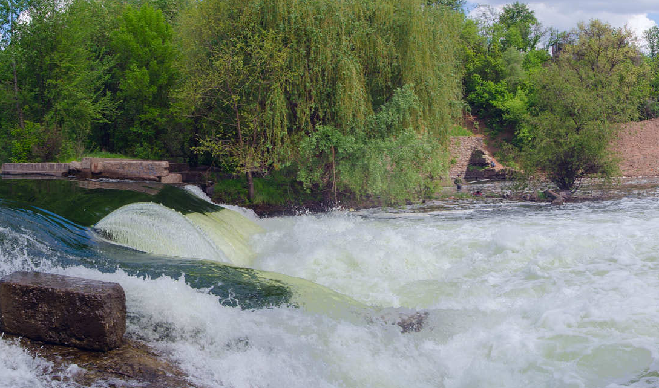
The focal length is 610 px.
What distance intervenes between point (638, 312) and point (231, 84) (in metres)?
11.5

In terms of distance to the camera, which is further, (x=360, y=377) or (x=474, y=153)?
(x=474, y=153)

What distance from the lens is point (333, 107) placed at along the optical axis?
49.3 ft

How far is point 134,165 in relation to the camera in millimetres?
16889

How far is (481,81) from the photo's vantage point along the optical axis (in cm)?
4412

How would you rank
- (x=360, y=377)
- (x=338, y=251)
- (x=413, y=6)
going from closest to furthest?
(x=360, y=377)
(x=338, y=251)
(x=413, y=6)

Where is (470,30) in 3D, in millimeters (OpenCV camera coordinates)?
(9925, -11495, 41453)

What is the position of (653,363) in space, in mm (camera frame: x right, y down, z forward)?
(2915, 1517, 5298)

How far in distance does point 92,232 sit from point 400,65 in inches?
367

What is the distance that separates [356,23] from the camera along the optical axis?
49.5 ft

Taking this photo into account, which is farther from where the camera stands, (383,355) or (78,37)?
(78,37)

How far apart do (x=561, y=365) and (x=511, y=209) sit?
11.7m

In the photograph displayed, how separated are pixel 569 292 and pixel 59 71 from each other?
19.7 m

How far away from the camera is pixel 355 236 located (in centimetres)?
1099

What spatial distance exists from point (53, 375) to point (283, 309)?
2174 mm

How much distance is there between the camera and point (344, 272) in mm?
8955

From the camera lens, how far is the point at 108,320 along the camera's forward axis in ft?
15.5

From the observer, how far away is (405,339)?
18.7ft

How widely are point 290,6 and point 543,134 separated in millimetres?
9298

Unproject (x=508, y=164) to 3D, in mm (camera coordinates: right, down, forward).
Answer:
(7371, -1251, 24331)

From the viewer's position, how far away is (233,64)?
15469mm

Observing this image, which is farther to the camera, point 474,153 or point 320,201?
point 474,153

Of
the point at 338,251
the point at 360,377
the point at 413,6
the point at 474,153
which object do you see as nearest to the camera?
the point at 360,377
